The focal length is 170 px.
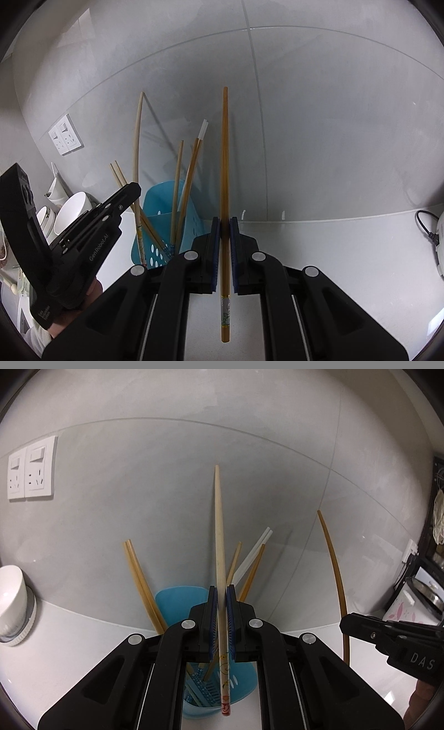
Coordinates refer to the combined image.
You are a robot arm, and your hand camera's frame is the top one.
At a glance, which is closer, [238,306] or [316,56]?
[316,56]

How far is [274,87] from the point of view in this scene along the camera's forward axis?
0.536ft

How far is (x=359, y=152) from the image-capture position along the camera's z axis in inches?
7.47

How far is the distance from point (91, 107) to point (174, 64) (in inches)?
7.22

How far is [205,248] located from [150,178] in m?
0.26

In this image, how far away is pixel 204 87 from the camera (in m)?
0.18

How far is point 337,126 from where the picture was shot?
0.17 metres

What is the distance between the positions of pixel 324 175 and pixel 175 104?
0.24 meters

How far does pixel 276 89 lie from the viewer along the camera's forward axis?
16.5 centimetres

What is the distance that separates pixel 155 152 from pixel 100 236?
190mm

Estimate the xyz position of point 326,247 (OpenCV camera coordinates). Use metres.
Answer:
(0.189, 0.125, 0.268)

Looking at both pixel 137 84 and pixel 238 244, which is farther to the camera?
pixel 137 84

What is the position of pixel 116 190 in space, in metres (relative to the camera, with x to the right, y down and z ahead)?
(-0.282, 0.024, 0.369)

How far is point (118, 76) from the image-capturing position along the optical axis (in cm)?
17.0

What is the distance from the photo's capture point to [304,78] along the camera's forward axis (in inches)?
5.79

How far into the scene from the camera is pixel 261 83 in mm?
163

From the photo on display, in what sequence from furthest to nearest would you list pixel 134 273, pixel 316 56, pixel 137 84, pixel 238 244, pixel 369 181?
pixel 369 181 → pixel 137 84 → pixel 316 56 → pixel 238 244 → pixel 134 273
